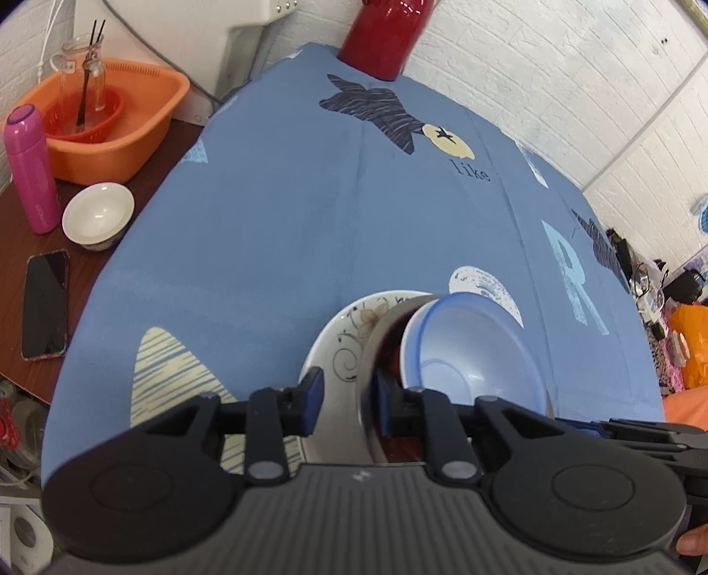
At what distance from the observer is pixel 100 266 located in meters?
0.317

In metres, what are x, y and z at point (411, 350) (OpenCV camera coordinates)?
(0.020, 0.025, 0.145)

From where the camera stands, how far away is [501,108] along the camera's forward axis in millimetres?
688

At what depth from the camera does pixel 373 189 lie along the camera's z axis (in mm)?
339

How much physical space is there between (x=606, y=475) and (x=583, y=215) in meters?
0.845

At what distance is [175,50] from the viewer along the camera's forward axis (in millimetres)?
396

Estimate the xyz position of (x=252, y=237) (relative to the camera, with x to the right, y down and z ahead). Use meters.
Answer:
(-0.088, -0.044, 0.244)

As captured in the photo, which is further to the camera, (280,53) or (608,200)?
(608,200)

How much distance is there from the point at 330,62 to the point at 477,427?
0.657 meters

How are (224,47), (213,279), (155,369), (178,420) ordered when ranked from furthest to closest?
(224,47)
(213,279)
(155,369)
(178,420)

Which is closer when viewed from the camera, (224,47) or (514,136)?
(224,47)

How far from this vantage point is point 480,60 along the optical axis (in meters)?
0.592

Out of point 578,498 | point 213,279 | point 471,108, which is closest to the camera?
point 578,498

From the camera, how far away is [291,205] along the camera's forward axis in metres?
0.278

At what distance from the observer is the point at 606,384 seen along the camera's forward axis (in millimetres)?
360

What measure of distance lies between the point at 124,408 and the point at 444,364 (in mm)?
195

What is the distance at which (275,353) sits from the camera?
0.682 ft

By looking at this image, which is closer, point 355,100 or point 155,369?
point 155,369

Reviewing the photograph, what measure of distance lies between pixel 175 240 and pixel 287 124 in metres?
0.210

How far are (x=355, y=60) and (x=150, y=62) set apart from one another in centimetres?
40.8

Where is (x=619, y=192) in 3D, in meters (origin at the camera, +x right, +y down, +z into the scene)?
(0.835, -0.336, 0.811)

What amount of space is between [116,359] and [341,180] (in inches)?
10.39

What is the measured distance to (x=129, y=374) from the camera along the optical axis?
158 mm
